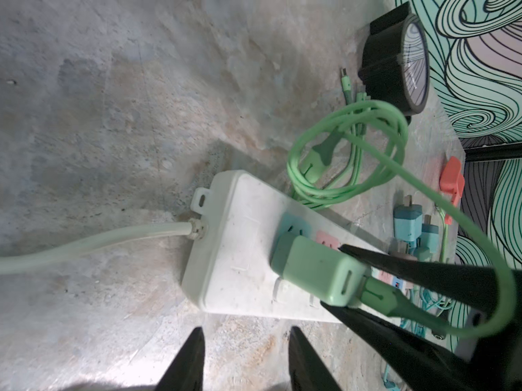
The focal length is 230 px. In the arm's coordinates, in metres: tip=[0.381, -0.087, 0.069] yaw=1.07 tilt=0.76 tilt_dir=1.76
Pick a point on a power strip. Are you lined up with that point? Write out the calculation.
Power strip: pixel (230, 281)
Going straight down, the gripper lands at: (206, 309)
Error right in the picture: about 0.014 m
Error up in the picture: about 0.012 m
Picture right, in the arm's axes = (cos(yaw), sin(yaw)) = (cos(1.07), sin(1.07)) = (0.480, 0.877)
Picture up, in the arm's axes = (-sin(yaw), cos(yaw)) = (-0.877, 0.480)
Move = error right * picture right + error up * picture up = 0.014 * (0.480, 0.877) + 0.012 * (-0.877, 0.480) = (-0.004, 0.018) m
Goal = tip + move = (0.381, -0.087) + (-0.004, 0.018) = (0.377, -0.069) m
Distance to move = sqrt((-0.004)^2 + 0.018^2) = 0.018 m
Lined up (within 0.02 m)? 0.018 < 0.02, so yes
